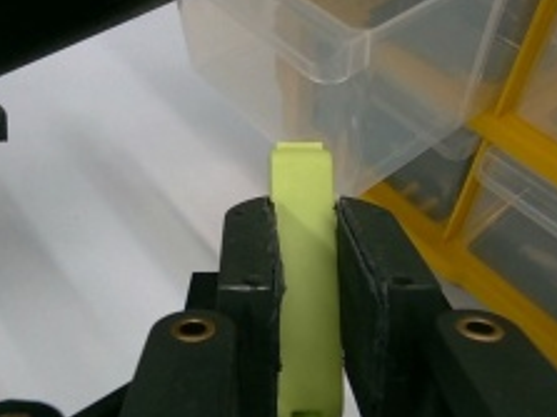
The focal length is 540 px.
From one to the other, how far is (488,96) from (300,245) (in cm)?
17.5

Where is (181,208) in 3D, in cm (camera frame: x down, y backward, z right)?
(0.0, -36.5, -6.6)

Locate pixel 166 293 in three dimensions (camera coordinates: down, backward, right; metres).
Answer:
(0.051, -0.324, -0.068)

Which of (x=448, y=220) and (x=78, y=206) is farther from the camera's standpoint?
(x=78, y=206)

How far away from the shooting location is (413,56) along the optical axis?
0.174m

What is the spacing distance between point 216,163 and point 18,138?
157 mm

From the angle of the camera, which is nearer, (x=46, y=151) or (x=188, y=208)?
(x=188, y=208)

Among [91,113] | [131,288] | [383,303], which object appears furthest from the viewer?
[91,113]

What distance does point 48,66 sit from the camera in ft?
1.524

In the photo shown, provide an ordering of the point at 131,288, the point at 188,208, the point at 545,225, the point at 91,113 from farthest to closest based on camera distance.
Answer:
the point at 91,113
the point at 188,208
the point at 131,288
the point at 545,225

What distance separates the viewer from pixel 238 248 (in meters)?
0.083

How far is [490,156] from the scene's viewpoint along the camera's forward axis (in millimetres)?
251

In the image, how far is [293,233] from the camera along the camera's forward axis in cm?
9.2

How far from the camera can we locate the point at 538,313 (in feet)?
0.941

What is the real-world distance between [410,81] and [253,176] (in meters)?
0.210

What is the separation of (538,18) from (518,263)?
0.131 meters

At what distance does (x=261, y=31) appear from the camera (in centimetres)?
17.6

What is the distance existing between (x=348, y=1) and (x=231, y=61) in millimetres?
81

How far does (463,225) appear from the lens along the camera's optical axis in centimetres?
30.3

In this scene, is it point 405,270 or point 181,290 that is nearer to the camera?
point 405,270

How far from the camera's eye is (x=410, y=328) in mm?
73

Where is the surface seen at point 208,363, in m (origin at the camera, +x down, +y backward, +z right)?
(0.018, -0.061, -0.008)

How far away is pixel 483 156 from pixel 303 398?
0.201 metres
